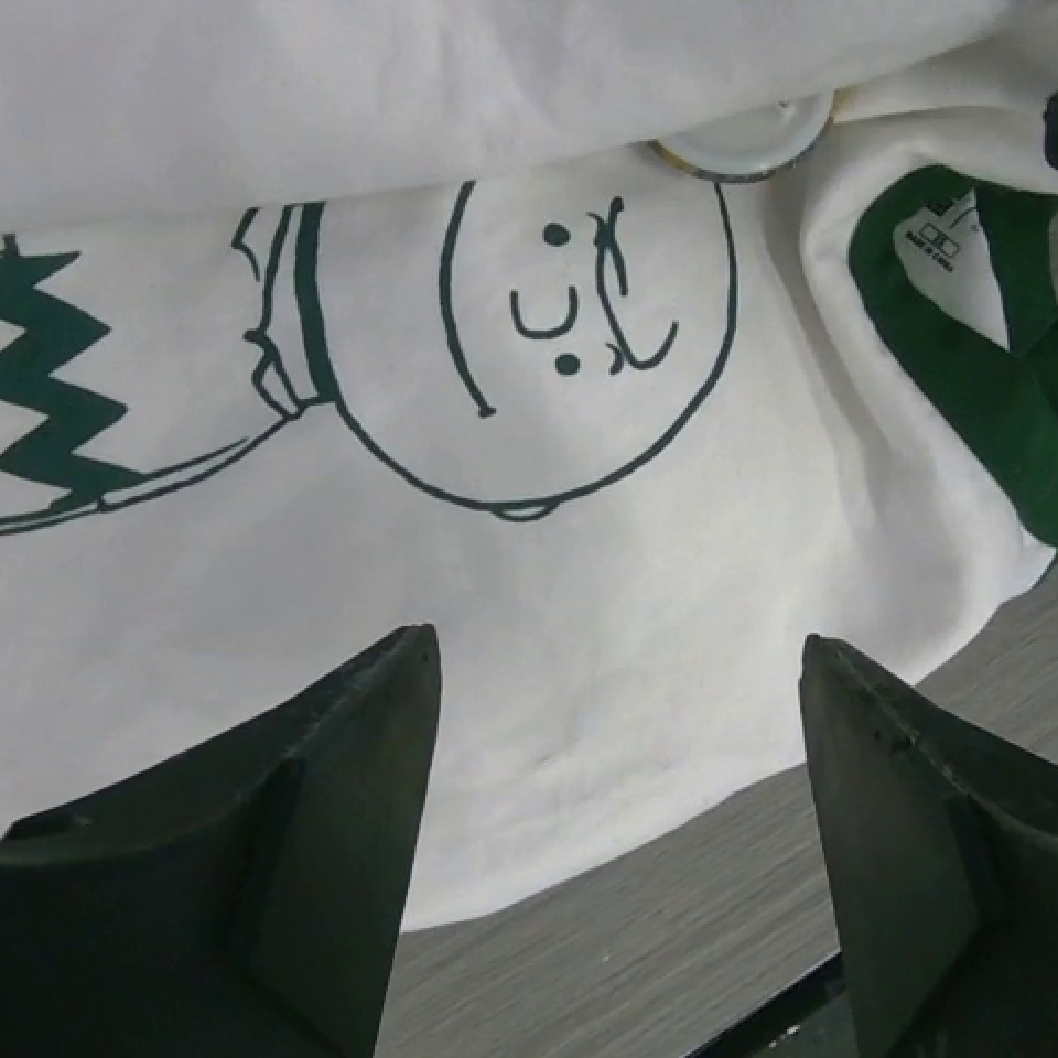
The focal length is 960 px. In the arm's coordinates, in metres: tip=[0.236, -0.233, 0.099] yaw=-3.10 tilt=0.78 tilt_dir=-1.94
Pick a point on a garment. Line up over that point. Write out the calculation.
Garment: pixel (596, 408)
Spot straight below the gripper: (510, 570)
Error right in the picture: about 0.018 m
Error up in the picture: about 0.034 m
Picture right, in the arm's axes = (cos(yaw), sin(yaw)) = (cos(-3.10), sin(-3.10)) = (-0.999, -0.042)
Picture up, in the arm's axes = (-sin(yaw), cos(yaw)) = (0.042, -0.999)
Move = error right * picture right + error up * picture up = 0.018 * (-0.999, -0.042) + 0.034 * (0.042, -0.999) = (-0.017, -0.035) m
New position = tip + move = (0.236, -0.233) + (-0.017, -0.035) = (0.219, -0.268) m
Distance to move = sqrt((-0.017)^2 + (-0.035)^2) = 0.039 m
Lined up before the move (within 0.02 m)? 0.039 >= 0.02, so no
